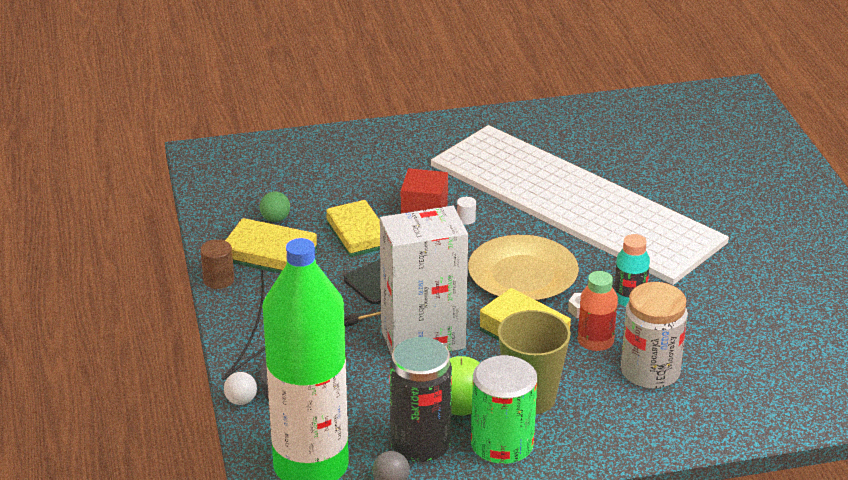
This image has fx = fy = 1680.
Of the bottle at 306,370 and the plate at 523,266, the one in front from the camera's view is the bottle.
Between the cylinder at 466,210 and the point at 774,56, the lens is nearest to the cylinder at 466,210.
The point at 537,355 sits 1.96 m from the camera.
